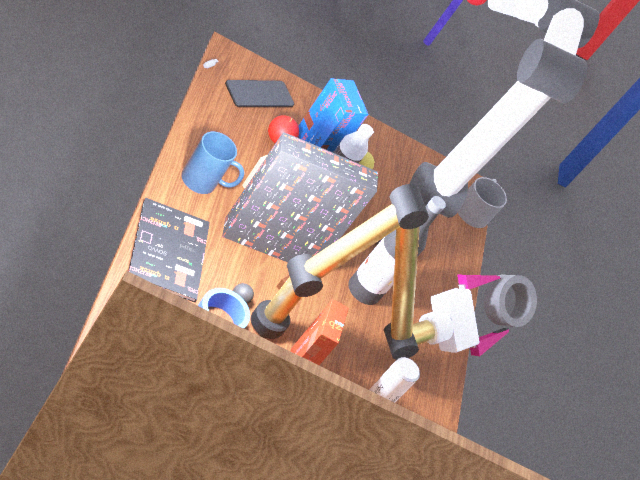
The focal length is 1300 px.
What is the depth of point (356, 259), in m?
2.737
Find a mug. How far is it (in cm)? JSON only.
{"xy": [482, 202], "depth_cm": 292.9}
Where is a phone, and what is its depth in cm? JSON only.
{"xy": [259, 93], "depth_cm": 290.2}
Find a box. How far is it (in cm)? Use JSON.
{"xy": [299, 200], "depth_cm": 250.2}
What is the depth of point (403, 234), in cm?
231.8
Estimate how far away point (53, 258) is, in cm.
317.4
